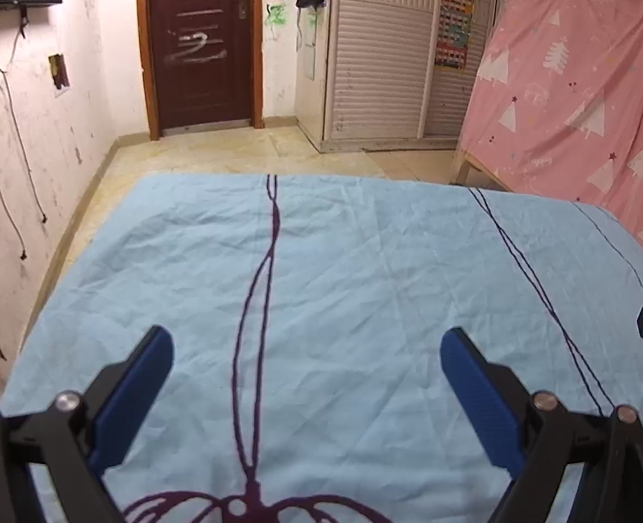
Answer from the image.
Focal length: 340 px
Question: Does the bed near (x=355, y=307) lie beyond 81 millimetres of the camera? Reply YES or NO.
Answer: YES

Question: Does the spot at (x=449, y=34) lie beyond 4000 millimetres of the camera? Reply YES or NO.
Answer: NO

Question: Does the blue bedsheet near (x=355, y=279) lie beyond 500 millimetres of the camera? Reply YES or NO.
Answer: NO

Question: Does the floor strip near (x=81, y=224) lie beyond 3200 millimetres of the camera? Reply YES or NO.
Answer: NO

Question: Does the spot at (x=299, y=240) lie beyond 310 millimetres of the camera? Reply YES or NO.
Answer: NO

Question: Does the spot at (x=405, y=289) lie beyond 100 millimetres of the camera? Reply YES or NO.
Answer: YES

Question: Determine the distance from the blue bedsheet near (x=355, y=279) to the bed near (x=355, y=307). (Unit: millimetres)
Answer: A straight line from the blue bedsheet near (x=355, y=279) to the bed near (x=355, y=307) would be 24 millimetres long.

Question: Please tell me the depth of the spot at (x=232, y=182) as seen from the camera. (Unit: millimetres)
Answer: The camera is separated from the spot at (x=232, y=182) by 301 millimetres.

